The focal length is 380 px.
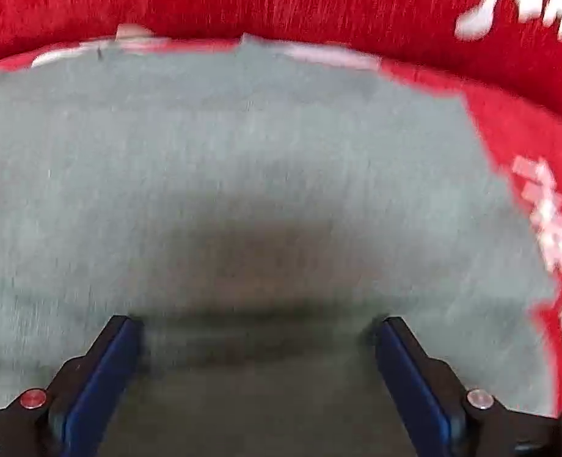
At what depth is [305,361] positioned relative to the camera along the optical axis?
4.73 inches

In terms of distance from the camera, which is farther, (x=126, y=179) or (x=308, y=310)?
(x=126, y=179)

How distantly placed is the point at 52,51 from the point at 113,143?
0.231 meters

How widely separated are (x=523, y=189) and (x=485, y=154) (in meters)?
0.036

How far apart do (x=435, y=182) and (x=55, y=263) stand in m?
0.173

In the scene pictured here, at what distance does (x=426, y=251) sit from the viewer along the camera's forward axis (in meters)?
0.143

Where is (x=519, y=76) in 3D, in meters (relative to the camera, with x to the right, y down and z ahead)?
(0.230, -0.142, 0.285)

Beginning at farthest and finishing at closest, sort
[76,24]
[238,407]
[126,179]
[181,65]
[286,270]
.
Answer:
[76,24]
[181,65]
[126,179]
[286,270]
[238,407]

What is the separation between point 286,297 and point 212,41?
0.267 m

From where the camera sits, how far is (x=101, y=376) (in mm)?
81

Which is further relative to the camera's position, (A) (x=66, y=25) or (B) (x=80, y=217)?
(A) (x=66, y=25)

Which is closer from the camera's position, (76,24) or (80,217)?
(80,217)

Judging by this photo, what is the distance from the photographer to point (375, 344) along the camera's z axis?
0.125 m

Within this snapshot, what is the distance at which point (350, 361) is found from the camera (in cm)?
12.1

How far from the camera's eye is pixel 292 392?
11.3 cm

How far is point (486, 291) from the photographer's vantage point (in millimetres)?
130

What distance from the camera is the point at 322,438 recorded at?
10.5cm

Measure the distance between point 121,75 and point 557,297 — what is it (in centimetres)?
30.9

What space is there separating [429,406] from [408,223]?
0.093 meters

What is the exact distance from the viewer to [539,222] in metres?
0.185

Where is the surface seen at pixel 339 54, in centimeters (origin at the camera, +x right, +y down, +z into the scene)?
(5.4, -15.5, 30.8)

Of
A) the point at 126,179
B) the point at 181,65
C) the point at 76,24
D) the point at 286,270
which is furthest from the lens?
the point at 76,24

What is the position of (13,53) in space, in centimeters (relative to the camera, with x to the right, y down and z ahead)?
(-29.5, -19.6, 30.7)
